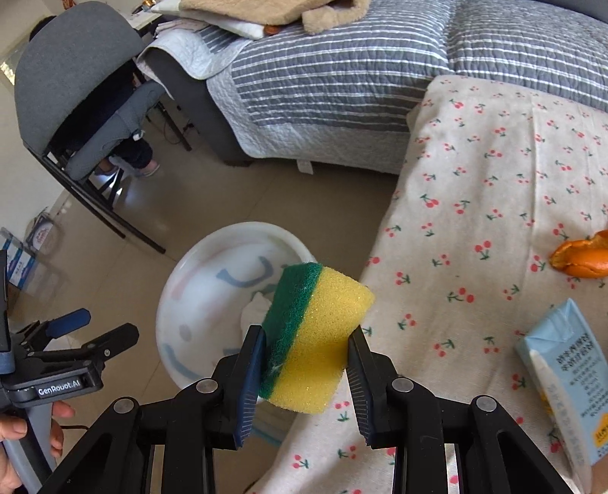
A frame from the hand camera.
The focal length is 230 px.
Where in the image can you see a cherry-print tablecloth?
(494, 182)
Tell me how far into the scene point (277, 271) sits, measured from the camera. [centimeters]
37.5 cm
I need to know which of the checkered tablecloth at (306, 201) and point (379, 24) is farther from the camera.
There isn't a checkered tablecloth in this view.
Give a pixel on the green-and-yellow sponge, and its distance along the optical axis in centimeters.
(314, 338), 10.4 cm
